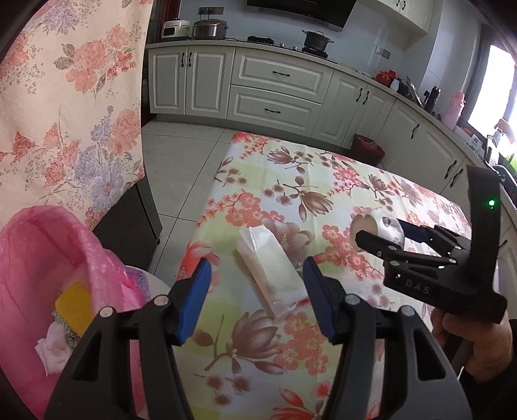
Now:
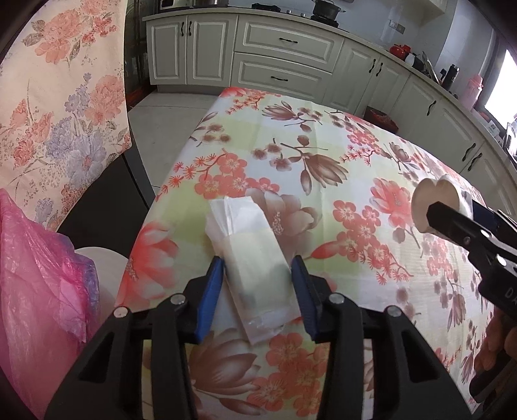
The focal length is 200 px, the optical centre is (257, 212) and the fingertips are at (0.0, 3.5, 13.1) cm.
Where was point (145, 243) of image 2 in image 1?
[194, 256]
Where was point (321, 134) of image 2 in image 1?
[313, 174]
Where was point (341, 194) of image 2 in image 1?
[328, 220]
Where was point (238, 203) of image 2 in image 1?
[258, 230]
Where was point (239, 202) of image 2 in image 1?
[258, 229]
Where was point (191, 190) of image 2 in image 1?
[224, 219]
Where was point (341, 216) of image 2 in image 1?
[328, 236]
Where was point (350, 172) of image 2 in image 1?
[334, 203]
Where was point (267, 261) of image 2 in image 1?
[281, 265]
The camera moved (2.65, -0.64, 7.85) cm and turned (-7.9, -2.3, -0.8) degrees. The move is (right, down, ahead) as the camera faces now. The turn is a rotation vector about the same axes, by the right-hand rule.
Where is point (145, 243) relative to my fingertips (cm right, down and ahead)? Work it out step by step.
In image 1: (194, 256)
Lens distortion: too large to triangulate
Depth ≈ 13.7 cm
Right of the camera ≈ -8.8 cm
Down from the camera ≈ 2.4 cm
From the fingertips = (right, down, depth) - fingertips = (-8.8, 2.4, 13.7) - (0.0, 3.5, 13.1) = (-8.8, -1.1, 0.6) cm
Between the fingers? no
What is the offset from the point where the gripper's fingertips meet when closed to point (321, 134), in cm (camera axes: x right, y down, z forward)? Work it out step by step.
In image 1: (313, 174)
Lens distortion: too large to triangulate
Depth ≈ 24.7 cm
Right of the camera ≈ 8.8 cm
Down from the camera ≈ -10.6 cm
From the fingertips = (right, down, depth) - fingertips = (8.8, -10.6, 24.7) - (0.0, 3.5, 13.1) = (8.8, -14.1, 11.6) cm
Between the fingers? no
